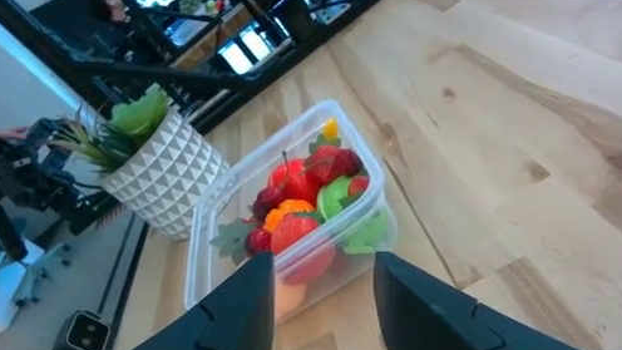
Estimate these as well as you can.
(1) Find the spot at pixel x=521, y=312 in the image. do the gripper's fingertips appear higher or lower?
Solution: Higher.
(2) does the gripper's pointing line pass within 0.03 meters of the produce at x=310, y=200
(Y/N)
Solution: N.
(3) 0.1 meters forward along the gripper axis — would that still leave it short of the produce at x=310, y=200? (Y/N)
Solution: Y.
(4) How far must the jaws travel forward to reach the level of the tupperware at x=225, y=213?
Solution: ~0.277 meters.
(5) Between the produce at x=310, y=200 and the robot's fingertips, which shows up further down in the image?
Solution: The robot's fingertips.
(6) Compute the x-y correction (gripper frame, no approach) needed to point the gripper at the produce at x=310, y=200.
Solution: Right by 0.001 meters, down by 0.066 meters.
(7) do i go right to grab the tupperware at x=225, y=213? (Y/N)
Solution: N.
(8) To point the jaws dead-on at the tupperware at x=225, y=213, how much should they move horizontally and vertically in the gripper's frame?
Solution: Left by 0.081 meters, down by 0.101 meters.
